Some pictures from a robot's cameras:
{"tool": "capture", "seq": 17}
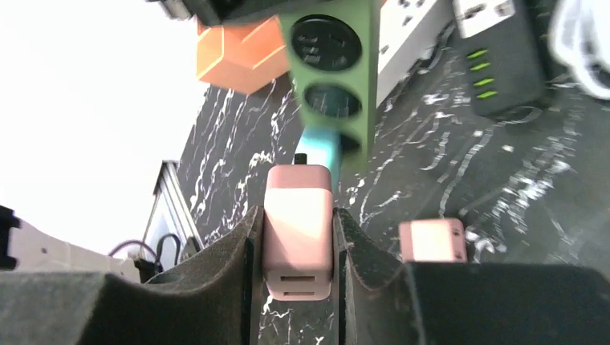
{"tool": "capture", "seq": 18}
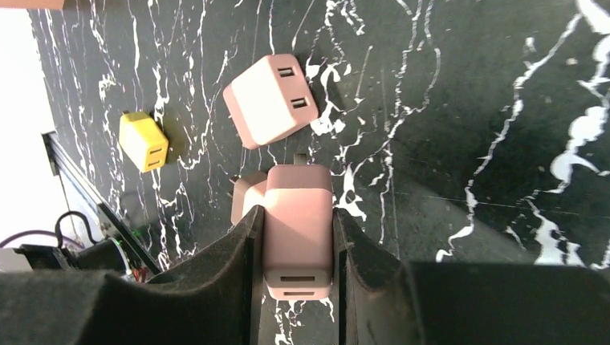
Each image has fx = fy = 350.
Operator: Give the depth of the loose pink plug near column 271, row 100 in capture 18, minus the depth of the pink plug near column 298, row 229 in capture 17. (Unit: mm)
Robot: 60 mm.
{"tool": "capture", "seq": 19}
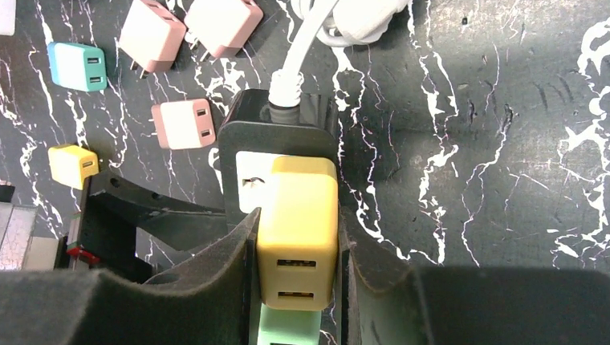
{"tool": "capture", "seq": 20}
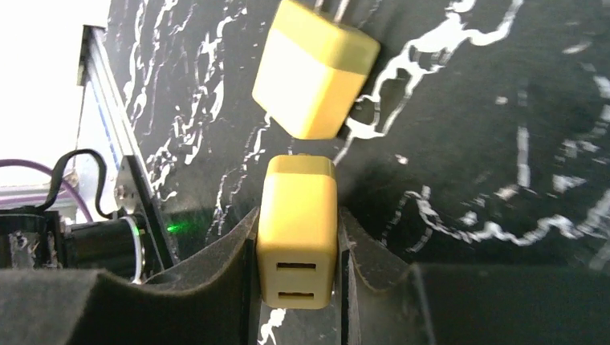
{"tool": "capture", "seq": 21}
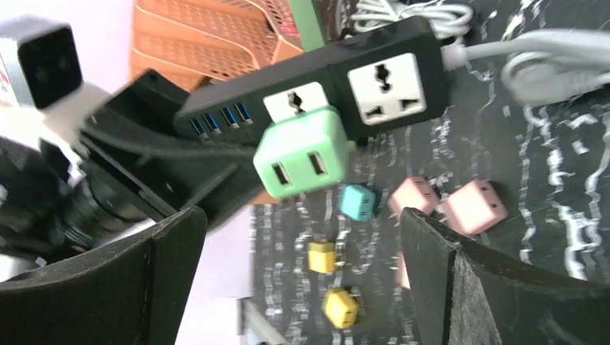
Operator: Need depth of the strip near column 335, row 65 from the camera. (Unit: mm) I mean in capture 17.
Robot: 180 mm.
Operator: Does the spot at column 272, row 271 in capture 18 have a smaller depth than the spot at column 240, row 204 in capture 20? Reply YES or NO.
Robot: YES.
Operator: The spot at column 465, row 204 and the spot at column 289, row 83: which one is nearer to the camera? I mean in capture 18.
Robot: The spot at column 465, row 204.
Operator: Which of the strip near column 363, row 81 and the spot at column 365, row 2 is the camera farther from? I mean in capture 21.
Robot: The spot at column 365, row 2.
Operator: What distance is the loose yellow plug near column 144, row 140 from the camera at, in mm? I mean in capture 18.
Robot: 327 mm.
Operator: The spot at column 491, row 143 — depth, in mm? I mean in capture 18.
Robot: 140 mm.
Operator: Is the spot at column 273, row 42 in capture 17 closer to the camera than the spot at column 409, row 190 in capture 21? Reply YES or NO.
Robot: NO.
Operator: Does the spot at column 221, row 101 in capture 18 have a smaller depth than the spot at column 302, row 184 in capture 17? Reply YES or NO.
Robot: NO.
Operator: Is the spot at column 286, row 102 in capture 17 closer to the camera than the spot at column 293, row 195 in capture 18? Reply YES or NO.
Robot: NO.
